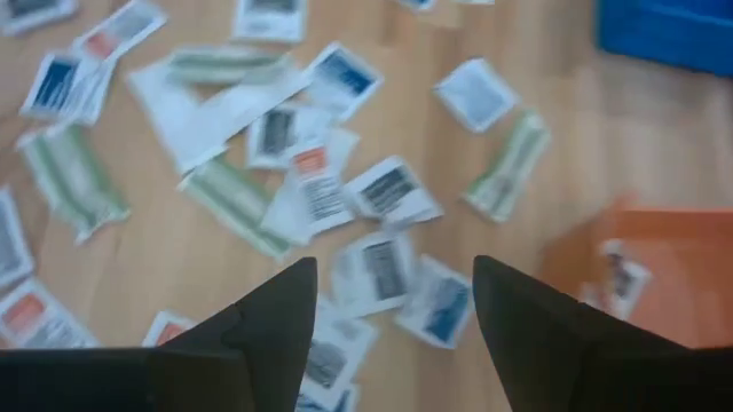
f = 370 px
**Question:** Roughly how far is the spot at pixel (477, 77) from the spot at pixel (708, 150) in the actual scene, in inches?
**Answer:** About 7.7 in

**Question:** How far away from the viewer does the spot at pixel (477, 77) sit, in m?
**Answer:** About 0.291 m

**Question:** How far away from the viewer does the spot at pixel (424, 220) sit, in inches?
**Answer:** About 10.1 in

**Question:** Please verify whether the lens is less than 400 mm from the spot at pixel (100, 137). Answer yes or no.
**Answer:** Yes

